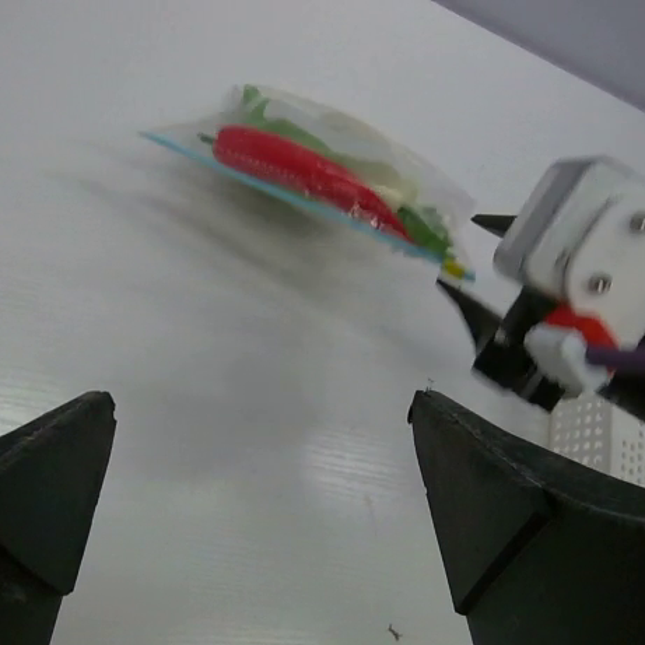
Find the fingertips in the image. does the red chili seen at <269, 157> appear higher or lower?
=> higher
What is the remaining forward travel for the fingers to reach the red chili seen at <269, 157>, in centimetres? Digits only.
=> 23.0
